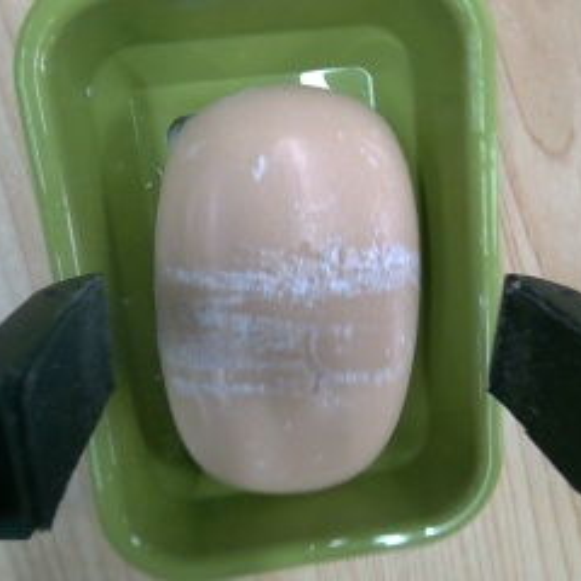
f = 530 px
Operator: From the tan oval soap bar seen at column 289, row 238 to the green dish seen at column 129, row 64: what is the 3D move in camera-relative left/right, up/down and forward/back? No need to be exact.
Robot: 34 mm to the left; 41 mm up; 26 mm forward
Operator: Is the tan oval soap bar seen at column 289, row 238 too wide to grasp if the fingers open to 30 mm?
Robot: yes
